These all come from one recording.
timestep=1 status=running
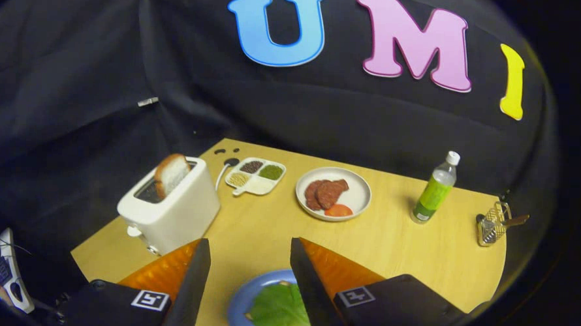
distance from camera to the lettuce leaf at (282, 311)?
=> 26.3 cm
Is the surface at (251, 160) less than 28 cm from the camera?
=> Nope
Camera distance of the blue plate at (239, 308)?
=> 27.5 cm
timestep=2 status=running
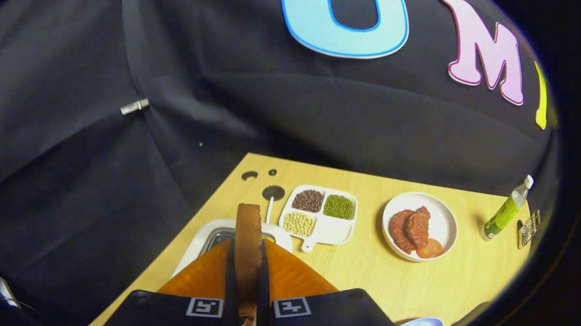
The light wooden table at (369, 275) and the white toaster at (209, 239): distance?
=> 29.1 cm
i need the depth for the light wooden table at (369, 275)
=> 31.9 cm
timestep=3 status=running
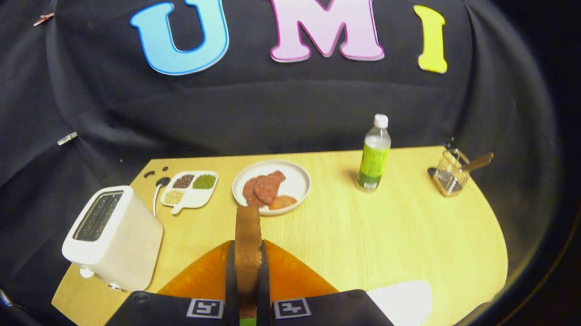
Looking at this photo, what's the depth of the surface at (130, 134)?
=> 66.2 cm
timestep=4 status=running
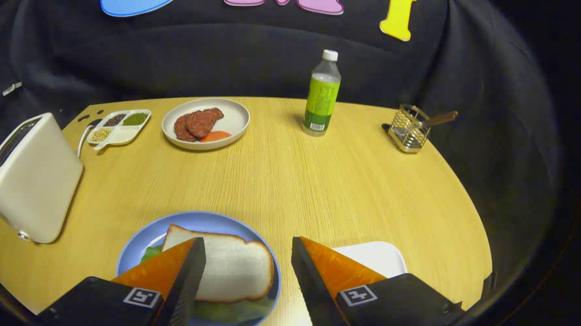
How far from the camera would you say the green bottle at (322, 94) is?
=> 41.1 cm
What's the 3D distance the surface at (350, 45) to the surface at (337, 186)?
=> 52.0 cm
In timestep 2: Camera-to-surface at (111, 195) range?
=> 48.7 cm
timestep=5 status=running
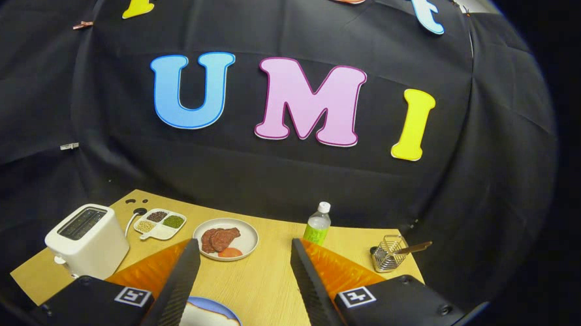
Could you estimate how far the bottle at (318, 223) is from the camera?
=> 51.9 cm
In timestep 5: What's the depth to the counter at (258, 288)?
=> 43.7 cm
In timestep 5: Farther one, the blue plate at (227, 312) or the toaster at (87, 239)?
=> The blue plate
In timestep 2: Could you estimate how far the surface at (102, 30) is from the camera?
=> 29.2 cm
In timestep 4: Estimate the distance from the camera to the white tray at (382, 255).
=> 27.5 cm
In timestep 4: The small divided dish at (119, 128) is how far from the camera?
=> 39.1 cm
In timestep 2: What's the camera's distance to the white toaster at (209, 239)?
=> 22.4 cm
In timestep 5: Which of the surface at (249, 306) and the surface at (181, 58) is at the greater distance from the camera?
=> The surface at (181, 58)
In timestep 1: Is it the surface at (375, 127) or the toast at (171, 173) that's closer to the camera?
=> The toast at (171, 173)
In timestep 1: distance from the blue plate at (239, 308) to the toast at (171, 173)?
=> 30.6 cm
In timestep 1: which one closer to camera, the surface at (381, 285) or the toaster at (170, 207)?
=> The surface at (381, 285)
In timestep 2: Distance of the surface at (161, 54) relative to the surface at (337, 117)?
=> 55.2 cm
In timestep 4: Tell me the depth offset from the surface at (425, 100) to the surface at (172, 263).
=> -67.2 cm
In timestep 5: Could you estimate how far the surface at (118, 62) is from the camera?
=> 57.5 cm
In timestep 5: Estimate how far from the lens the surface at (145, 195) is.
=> 73.6 cm
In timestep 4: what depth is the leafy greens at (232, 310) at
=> 16.9 cm
